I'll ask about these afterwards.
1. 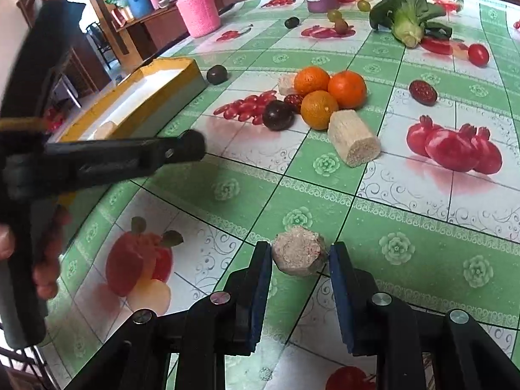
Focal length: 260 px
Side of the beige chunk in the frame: right.
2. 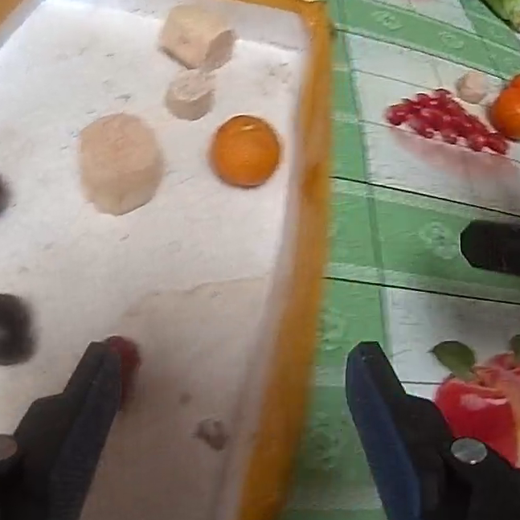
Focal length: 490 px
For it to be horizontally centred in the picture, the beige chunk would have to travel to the right.
